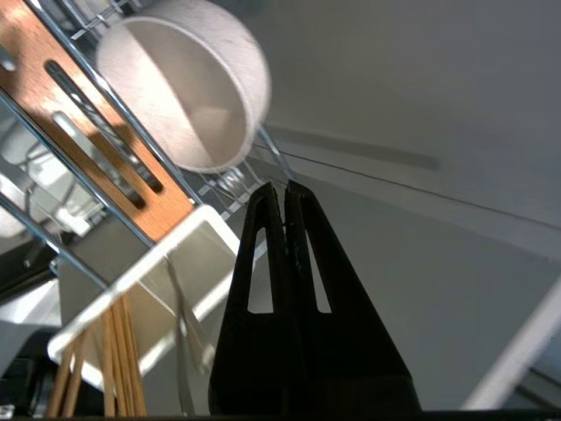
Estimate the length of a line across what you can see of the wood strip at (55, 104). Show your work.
Physical size ~ 4.2 cm
Opposite edges: (36, 123), (85, 75)
Apparent size = sqrt((85 - 36)**2 + (123 - 75)**2) = 69 px
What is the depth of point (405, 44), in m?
0.293
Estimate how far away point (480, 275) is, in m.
0.233
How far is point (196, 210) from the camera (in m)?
0.292
